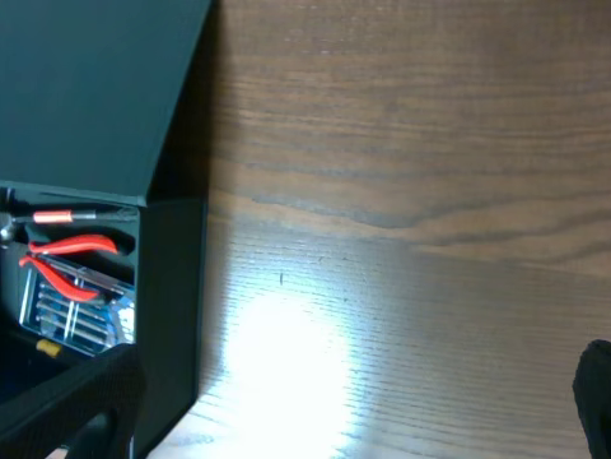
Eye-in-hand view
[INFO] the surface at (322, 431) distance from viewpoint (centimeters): 34
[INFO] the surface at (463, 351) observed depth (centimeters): 30
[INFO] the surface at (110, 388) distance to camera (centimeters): 7
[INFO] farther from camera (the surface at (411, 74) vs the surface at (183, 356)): surface at (183, 356)
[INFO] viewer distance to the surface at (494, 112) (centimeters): 27
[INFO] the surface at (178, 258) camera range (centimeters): 31
